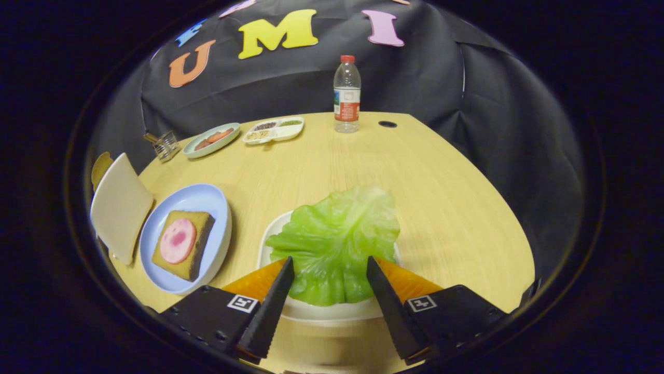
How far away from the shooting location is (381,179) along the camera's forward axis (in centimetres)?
25.9

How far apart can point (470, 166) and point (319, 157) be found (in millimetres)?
352

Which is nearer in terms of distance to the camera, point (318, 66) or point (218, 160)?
point (218, 160)

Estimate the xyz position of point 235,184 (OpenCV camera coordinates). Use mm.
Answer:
(-179, -14, 256)

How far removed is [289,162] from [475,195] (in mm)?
358

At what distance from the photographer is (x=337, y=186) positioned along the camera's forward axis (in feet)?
0.81

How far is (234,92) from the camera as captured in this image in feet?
1.68

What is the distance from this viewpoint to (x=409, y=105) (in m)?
0.65

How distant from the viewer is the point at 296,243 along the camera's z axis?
0.479 feet

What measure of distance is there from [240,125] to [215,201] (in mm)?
493

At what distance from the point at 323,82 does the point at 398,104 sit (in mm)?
368

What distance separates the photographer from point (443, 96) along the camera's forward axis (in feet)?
1.88

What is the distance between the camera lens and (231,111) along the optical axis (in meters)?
0.58

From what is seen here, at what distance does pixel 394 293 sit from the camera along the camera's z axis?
79mm

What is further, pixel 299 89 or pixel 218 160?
pixel 299 89

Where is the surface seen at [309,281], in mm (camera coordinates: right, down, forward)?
(-24, 89, 123)

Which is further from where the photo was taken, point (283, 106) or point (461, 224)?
point (283, 106)

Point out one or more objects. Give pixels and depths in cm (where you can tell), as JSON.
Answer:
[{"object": "clear water bottle", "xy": [347, 96]}, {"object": "white divided dish", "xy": [274, 130], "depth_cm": 39.9}, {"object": "white toaster", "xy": [120, 208]}, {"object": "small wire rack", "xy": [165, 144]}, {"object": "white tray", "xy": [332, 311], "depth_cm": 10.7}, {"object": "light blue plate", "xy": [207, 199], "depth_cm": 20.6}]
